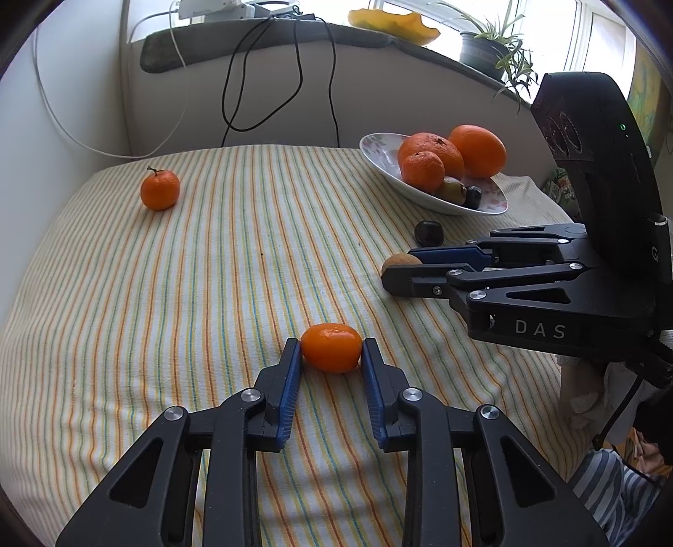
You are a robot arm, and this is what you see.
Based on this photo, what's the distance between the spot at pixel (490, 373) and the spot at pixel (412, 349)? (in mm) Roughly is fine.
55
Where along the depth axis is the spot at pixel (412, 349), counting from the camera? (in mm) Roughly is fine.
135
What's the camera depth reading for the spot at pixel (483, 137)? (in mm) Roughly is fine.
225
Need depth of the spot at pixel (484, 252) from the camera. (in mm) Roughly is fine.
137
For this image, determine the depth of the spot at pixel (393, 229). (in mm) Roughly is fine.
209
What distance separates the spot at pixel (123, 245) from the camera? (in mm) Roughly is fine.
154
